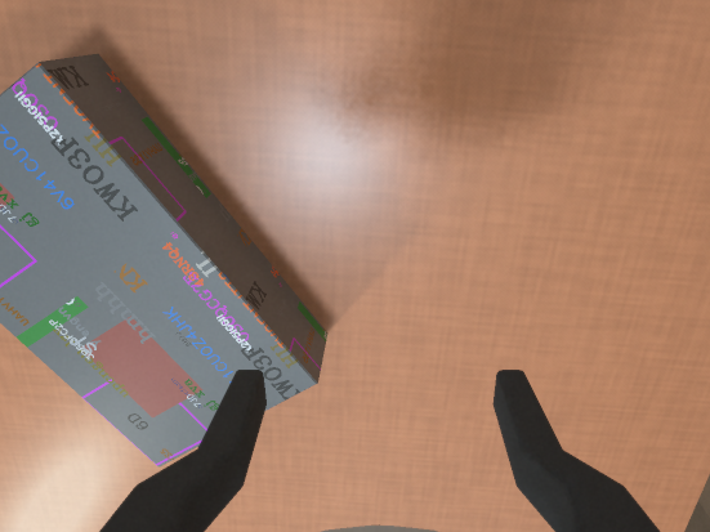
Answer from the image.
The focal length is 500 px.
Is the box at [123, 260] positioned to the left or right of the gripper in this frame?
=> Left
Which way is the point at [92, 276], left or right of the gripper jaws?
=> Left
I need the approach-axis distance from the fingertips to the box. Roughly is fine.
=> 0.11 m
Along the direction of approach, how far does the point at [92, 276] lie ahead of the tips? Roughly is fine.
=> 0.11 m
